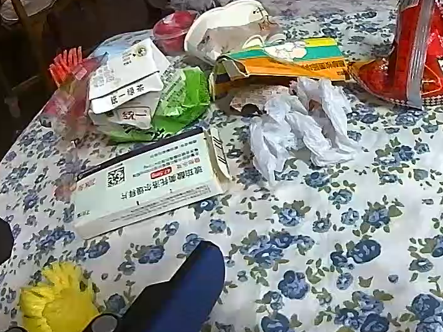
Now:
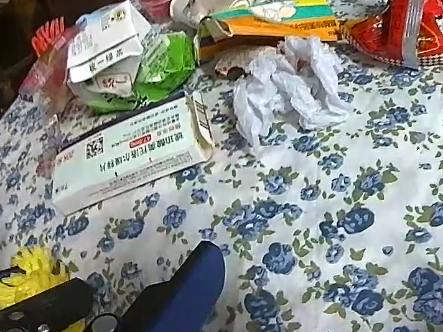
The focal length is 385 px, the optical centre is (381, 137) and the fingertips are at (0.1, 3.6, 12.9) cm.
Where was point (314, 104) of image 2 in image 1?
[325, 142]
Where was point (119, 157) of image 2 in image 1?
[140, 187]
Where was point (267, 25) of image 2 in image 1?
[280, 66]
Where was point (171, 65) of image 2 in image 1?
[188, 100]
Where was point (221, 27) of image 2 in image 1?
[237, 67]
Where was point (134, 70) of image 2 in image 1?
[153, 104]
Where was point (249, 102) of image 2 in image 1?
[264, 140]
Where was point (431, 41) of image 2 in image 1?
[434, 83]
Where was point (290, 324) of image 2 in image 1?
out of view
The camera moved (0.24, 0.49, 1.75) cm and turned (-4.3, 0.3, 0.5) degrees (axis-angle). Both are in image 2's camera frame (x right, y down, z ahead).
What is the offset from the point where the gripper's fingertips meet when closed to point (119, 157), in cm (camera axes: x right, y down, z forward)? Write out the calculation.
Match in image 1: (140, 187)
Lens distortion: too large to triangulate
Depth by eye ≈ 17.8 cm
Right of the camera ≈ -14.6 cm
Down from the camera ≈ 1.2 cm
Offset = (right, down, depth) - fingertips = (-14.6, 1.2, 17.8) - (0.1, 3.6, 12.9) = (-14.7, -2.4, 4.9) cm
Between the fingers? no
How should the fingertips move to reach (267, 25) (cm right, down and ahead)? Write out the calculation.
Match in image 1: (280, 66)
Lens distortion: too large to triangulate
Depth by eye ≈ 23.6 cm
Right of the camera ≈ -7.5 cm
Down from the camera ≈ -7.3 cm
Offset = (right, down, depth) - fingertips = (-7.5, -7.3, 23.6) - (0.1, 3.6, 12.9) = (-7.6, -10.9, 10.7) cm
Between the fingers? no
